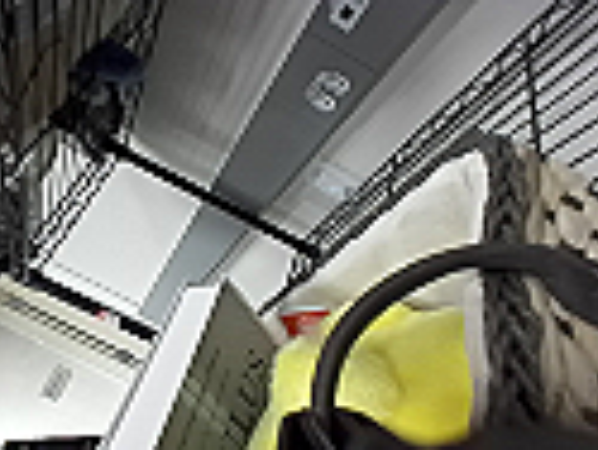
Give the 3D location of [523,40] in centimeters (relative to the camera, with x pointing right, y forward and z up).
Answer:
(27.7, 55.8, 22.9)

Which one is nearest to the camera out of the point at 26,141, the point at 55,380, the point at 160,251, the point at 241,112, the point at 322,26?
the point at 26,141

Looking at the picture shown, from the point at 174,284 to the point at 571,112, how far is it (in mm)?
1055

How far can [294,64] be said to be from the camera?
0.611 meters

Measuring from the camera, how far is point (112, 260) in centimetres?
130.8

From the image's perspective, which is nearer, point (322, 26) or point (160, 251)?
point (322, 26)

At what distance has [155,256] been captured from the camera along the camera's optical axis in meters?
1.204

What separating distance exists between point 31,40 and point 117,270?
1122 millimetres

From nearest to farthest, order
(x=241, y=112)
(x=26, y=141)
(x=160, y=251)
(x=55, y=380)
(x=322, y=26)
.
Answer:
(x=26, y=141)
(x=322, y=26)
(x=241, y=112)
(x=160, y=251)
(x=55, y=380)

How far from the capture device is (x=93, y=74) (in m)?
0.504

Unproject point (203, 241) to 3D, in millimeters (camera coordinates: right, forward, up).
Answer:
(-245, 1045, -43)

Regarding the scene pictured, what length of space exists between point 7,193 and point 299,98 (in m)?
0.426

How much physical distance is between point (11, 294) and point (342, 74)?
108.58 inches

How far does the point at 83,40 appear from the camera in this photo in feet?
1.451

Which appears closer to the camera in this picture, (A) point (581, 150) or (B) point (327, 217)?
(A) point (581, 150)

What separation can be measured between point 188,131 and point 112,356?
2.196 m

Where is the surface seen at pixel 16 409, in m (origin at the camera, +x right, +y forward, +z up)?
(-1.714, 2.329, -1.125)

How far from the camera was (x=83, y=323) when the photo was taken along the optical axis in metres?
2.510

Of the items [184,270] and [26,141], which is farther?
[184,270]

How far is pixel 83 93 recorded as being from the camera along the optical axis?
530mm

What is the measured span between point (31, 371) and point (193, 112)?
249.1 cm

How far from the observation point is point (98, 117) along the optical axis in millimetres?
632

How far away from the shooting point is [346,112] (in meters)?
0.655
